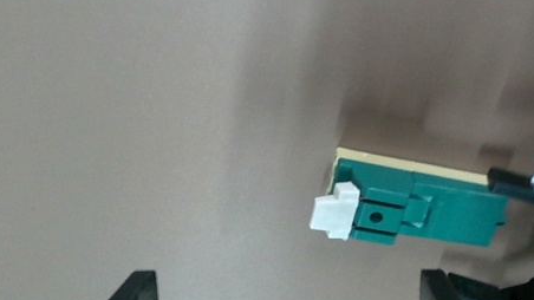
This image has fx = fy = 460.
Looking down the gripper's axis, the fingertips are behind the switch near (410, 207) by 13.9 centimeters.
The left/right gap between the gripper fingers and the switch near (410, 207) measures 7.4 centimeters right.
